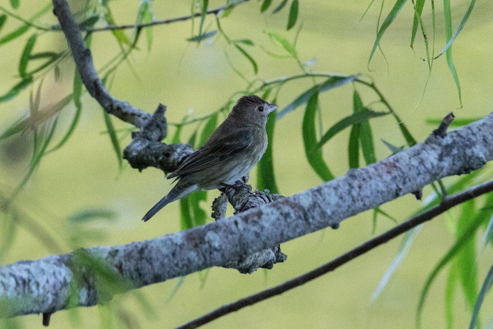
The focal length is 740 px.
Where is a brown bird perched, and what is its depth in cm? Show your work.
Pixel: (222, 153)
Endpoints: (143, 221), (273, 104)
Apparent size = √((273 - 143)² + (221 - 104)²) = 175 px
Real size ≈ 12.5 cm
Depth = focal length · real size / apparent size = 740 · 12.5 / 175 = 52.9 cm
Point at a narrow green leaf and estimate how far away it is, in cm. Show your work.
Pixel: (468, 253)
Endpoints: (466, 202), (471, 309)
Apparent size = √((471 - 466)² + (309 - 202)²) = 107 px
Real size ≈ 7.2 cm
Depth = focal length · real size / apparent size = 740 · 7.2 / 107 = 49.8 cm
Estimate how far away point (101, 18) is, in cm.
54.9
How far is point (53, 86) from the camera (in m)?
0.515
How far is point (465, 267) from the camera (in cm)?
50.6
